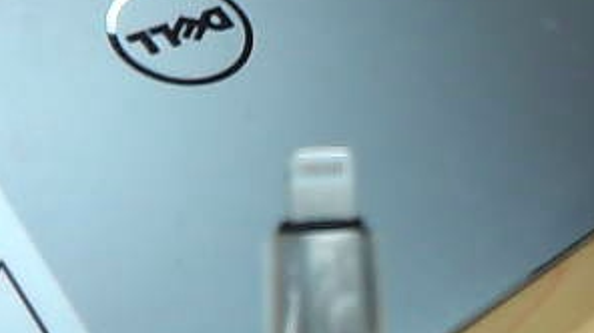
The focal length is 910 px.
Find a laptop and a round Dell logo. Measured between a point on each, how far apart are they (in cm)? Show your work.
Laptop: at (75, 5), depth: about 25.4 cm
Round Dell logo: at (181, 33), depth: about 26.0 cm
Difference in the image plane: about 2.9 cm
Depth difference = 26.0 - 25.4 = 0.6 cm
Distance = sqrt(difference in the image plane^2 + depth difference^2) = sqrt(2.9^2 + 0.6^2) = 3.0 cm
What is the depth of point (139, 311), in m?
0.207
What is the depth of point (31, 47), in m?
0.241
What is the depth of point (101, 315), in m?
0.204
